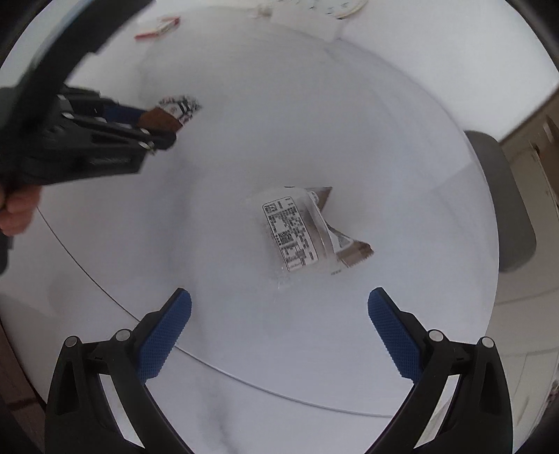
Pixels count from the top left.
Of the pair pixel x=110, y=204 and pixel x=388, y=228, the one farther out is pixel x=388, y=228.
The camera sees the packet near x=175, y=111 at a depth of 6.1 in.
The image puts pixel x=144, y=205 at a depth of 7.2 in.
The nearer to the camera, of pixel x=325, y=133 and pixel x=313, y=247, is pixel x=313, y=247.
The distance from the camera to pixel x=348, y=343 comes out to 7.3 in.
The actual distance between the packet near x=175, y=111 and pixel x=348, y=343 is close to 10.7 in.
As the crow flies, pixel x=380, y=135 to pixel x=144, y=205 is 13.1 in.
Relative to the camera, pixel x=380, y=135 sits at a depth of 11.2 in.
